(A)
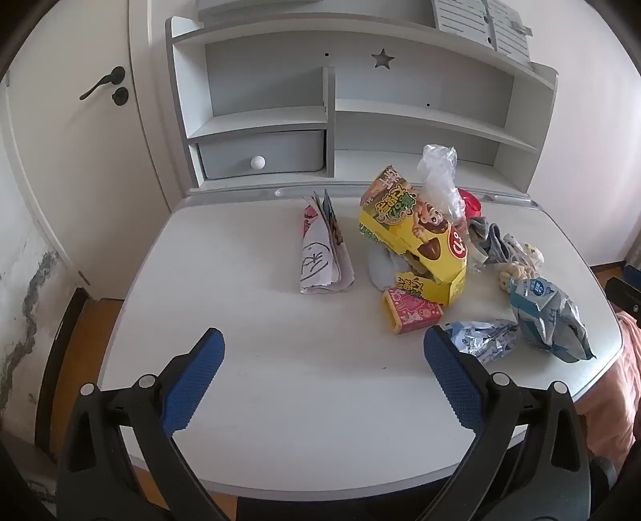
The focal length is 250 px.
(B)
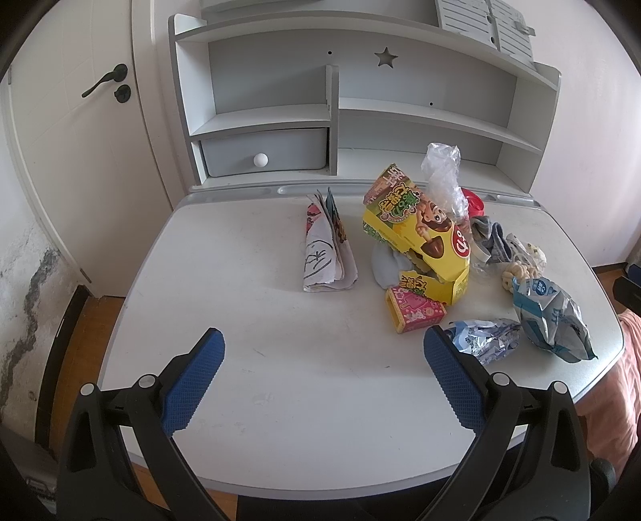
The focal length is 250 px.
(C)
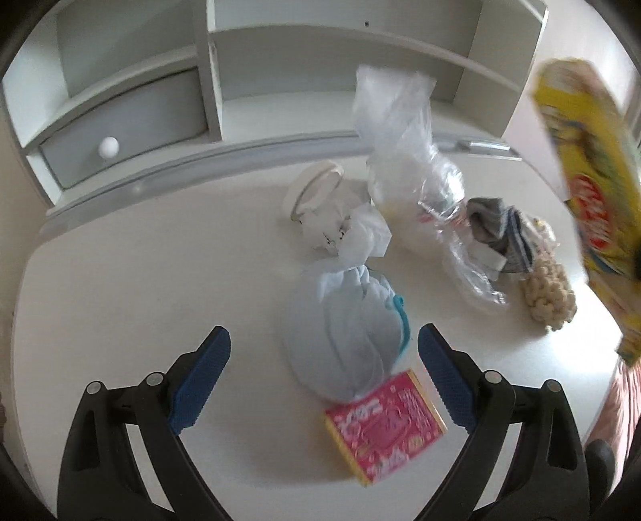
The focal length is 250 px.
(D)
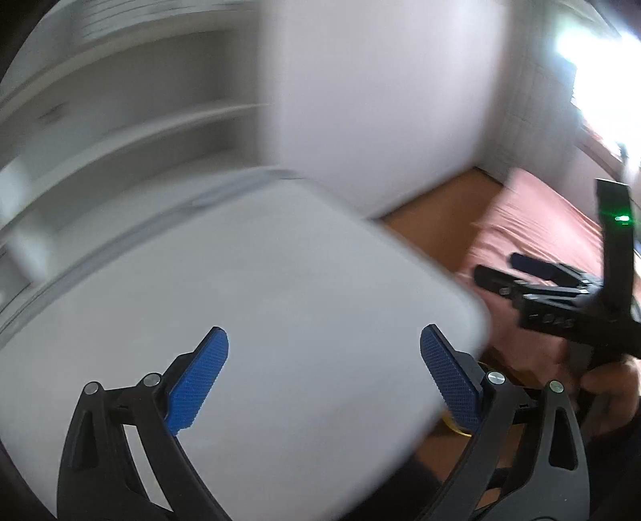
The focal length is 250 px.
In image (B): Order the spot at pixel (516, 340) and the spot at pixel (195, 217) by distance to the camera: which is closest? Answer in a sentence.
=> Pretty sure it's the spot at pixel (516, 340).
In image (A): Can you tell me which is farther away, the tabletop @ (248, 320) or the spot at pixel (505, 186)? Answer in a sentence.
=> The spot at pixel (505, 186) is the more distant one.
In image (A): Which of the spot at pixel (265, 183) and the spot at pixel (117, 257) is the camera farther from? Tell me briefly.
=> the spot at pixel (117, 257)
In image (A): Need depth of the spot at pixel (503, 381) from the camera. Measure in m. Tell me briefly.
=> Approximately 0.060 meters.
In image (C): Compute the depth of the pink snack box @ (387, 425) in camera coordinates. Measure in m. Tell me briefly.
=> Maybe 0.090 meters.
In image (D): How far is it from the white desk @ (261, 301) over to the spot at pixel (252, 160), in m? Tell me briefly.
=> Best guess: 0.327 meters.
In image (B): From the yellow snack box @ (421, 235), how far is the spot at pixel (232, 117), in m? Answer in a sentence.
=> I get 0.407 meters.
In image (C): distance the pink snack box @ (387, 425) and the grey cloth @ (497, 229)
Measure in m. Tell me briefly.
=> ~0.120 meters
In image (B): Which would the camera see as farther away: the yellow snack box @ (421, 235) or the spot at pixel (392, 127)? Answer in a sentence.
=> The more distant is the spot at pixel (392, 127).
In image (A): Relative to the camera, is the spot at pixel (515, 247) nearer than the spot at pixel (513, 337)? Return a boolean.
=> false
